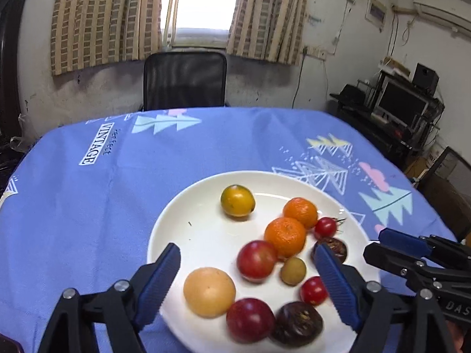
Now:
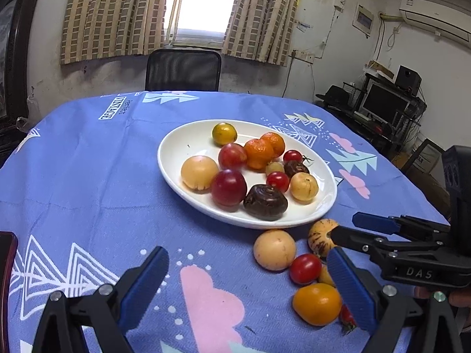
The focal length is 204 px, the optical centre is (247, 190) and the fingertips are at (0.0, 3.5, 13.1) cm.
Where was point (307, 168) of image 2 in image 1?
[343, 243]
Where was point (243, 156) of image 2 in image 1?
[270, 262]
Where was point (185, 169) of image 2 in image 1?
[189, 294]
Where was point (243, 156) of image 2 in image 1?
[269, 263]
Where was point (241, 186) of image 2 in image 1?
[267, 321]
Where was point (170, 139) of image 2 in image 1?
[166, 218]
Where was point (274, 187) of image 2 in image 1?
[310, 306]
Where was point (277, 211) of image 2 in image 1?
[312, 337]
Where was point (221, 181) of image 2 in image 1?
[240, 317]
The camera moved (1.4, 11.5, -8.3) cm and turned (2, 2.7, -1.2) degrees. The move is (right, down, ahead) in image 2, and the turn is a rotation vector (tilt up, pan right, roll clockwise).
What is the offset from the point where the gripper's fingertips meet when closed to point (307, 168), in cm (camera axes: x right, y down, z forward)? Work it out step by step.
Match in image 1: (343, 243)
Lens distortion: too large to triangulate
Depth by eye ~ 30.2 cm
Right of the camera ~ 9.2 cm
Down from the camera ~ -3.4 cm
Offset = (right, down, depth) - fingertips = (9.2, -3.4, 30.2) - (0.0, 3.5, 13.1) = (9.2, -6.9, 17.1) cm
Would the fingertips close on that exact spot? no
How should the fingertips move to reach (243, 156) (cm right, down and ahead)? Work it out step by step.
Match in image 1: (270, 262)
Lens distortion: small
With the camera's turn undone = (270, 262) rotated by (-2, -2.7, 1.2) degrees = (259, 270)
Disparity in y = 270 - 156 = 114 px
Pixels from centre = 270 - 190 = 80 px
Depth = (focal length * move down - pixels from centre * move ahead) / disparity = (204 * 11.5 - 80 * (-8.3)) / 114 = (2346 - (-664)) / 114 = 3010 / 114 = 26.4 cm
Right of the camera = (x - centre x) * depth / focal length = (243 - 247) * 26.4 / 204 = -0.5 cm
Down from the camera = (y - centre y) * depth / focal length = (156 - 190) * 26.4 / 204 = -4.4 cm
Offset = (right, down, depth) - fingertips = (-0.5, -4.4, 26.4) - (0.0, 3.5, 13.1) = (-0.5, -7.9, 13.3) cm
Would the fingertips close on that exact spot? no
